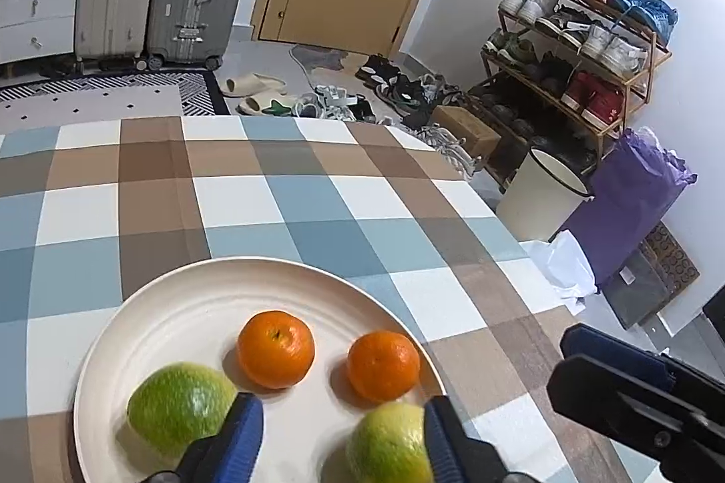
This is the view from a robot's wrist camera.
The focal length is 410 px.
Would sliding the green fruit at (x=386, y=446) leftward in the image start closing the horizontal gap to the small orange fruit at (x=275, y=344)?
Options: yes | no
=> yes
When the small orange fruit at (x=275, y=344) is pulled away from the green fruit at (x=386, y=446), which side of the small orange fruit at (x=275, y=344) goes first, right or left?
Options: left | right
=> left
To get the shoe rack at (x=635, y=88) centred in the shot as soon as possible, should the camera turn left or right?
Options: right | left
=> right
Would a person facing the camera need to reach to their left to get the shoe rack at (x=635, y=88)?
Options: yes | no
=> yes
